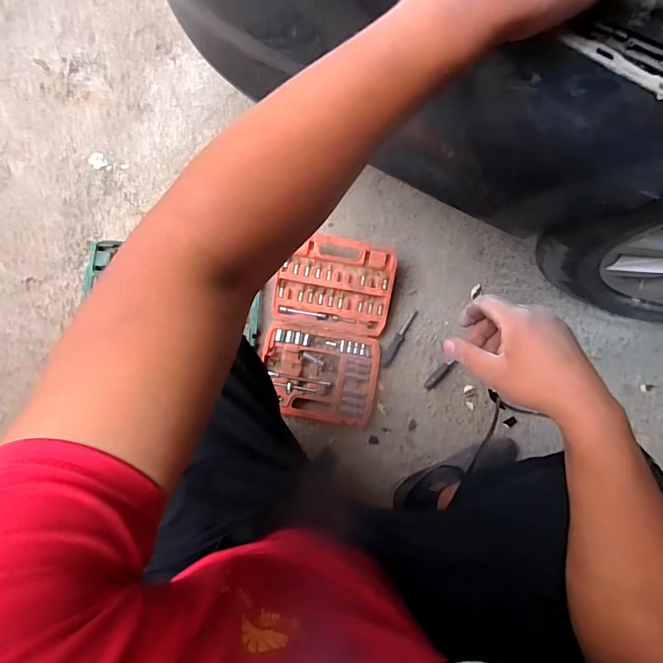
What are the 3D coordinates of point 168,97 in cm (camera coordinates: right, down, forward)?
(-39.7, -57.2, 104.2)

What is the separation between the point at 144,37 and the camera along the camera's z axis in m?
1.055

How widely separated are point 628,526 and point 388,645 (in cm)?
22.1

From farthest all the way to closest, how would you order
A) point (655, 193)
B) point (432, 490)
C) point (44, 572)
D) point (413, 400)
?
point (413, 400) > point (432, 490) > point (655, 193) > point (44, 572)

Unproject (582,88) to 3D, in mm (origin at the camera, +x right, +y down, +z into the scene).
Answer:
(207, -200, 351)

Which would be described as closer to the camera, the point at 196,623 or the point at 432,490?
the point at 196,623

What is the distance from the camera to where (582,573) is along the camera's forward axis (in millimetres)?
380

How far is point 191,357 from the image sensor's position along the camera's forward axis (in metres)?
0.245

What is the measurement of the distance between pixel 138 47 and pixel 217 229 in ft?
3.602

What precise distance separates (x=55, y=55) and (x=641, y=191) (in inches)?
51.07

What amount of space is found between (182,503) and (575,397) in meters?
0.425

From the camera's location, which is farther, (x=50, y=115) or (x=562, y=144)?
(x=50, y=115)

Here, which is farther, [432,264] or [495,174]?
[432,264]

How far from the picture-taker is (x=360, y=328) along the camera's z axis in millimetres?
928

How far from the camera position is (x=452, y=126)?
1.570 ft

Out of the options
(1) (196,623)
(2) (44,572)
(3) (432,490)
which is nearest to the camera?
(2) (44,572)

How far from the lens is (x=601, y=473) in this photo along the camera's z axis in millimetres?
366

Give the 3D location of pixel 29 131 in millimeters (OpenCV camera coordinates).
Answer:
(-727, -482, 1028)

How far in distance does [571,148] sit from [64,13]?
50.19 inches

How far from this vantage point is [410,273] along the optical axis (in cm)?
97.6

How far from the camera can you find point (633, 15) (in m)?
0.333

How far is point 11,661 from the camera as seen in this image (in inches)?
6.00

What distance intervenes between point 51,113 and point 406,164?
956 millimetres
